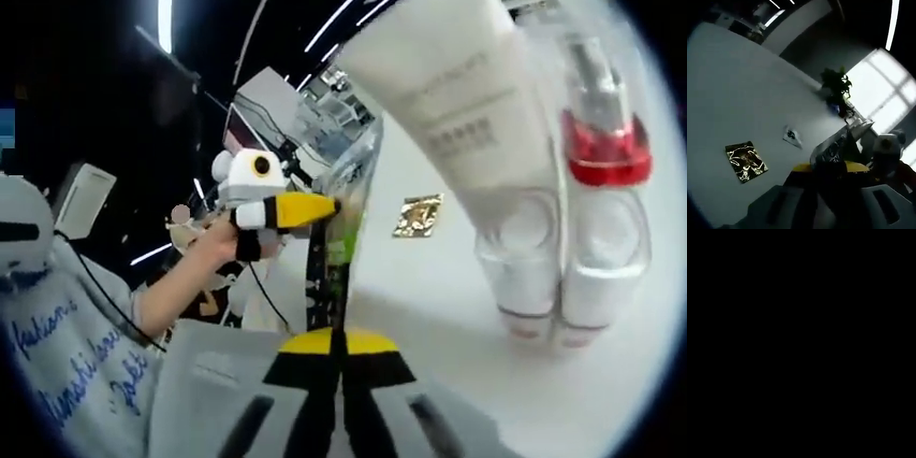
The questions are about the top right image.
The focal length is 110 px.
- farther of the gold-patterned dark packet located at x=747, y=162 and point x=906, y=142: Point x=906, y=142.
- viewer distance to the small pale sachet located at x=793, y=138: 0.29 m.
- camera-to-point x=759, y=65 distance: 0.48 m.
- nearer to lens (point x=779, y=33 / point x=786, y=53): Point x=779, y=33.
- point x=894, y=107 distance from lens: 1.66 m.
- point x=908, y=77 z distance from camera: 1.41 m.
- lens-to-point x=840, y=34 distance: 2.24 m.
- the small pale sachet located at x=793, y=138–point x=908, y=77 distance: 2.93 m.
